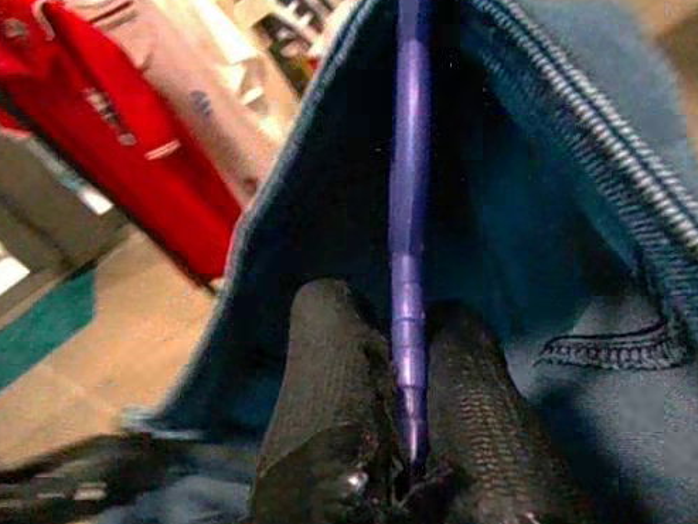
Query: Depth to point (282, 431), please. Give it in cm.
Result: 6.4 centimeters from the camera.
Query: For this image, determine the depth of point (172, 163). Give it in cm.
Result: It's 83.4 centimeters away.
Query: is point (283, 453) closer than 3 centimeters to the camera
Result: no
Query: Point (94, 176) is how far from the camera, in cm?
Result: Looks like 92.7 centimeters.
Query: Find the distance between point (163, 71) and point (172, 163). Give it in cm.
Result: Looks like 14.1 centimeters.
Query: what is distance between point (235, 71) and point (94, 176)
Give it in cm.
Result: Around 32.1 centimeters, point to point.
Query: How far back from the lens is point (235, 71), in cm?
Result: It's 78.4 centimeters away.
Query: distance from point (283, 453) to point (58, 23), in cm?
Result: Just about 83.9 centimeters.
